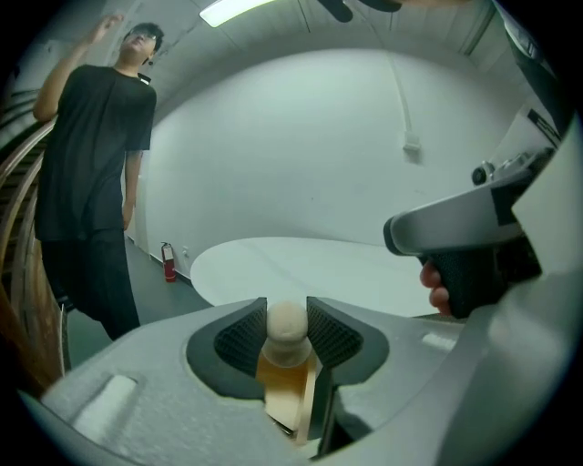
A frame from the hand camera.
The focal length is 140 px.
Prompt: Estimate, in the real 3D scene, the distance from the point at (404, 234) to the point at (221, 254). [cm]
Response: 45.9 cm.

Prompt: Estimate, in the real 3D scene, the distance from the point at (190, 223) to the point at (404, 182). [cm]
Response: 156.8 cm.

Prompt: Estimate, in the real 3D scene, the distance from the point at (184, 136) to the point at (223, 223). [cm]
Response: 106.8 cm.

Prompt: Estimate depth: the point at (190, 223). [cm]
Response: 107.0 cm.

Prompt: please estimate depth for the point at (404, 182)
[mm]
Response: 565 mm.

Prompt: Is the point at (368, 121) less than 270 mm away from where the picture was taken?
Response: No.

